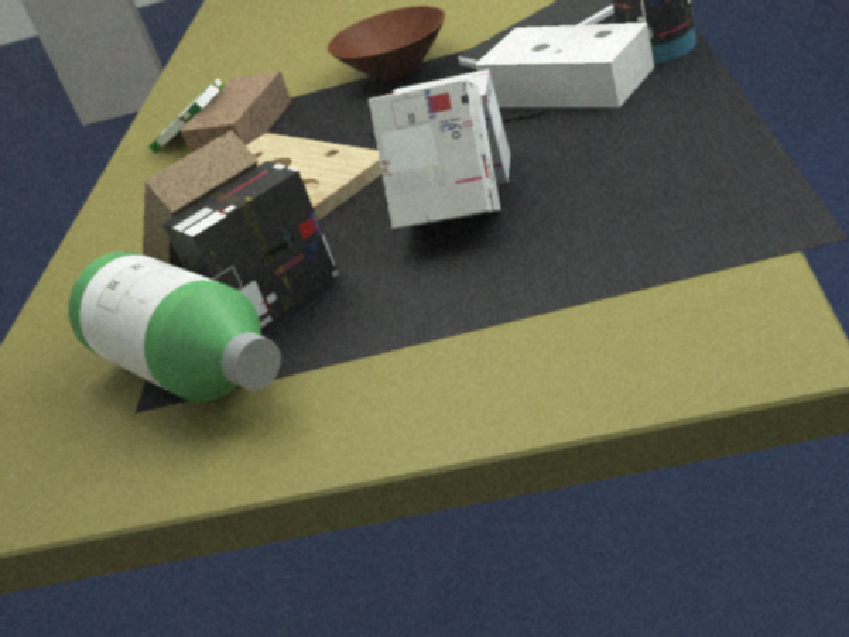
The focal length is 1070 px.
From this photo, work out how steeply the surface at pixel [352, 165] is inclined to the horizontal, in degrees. 0
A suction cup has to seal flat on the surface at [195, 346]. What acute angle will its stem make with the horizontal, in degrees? 34
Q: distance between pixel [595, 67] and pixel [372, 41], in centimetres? 29.4
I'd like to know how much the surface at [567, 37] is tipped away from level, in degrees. 0
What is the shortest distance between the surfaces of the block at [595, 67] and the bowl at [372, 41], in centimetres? 8.3
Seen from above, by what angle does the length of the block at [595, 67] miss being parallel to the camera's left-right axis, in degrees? 33
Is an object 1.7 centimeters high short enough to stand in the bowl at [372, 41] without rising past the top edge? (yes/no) yes
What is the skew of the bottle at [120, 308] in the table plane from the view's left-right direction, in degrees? 44
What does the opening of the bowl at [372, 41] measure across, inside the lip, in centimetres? 10.8
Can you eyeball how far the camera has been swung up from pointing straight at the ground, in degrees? 58
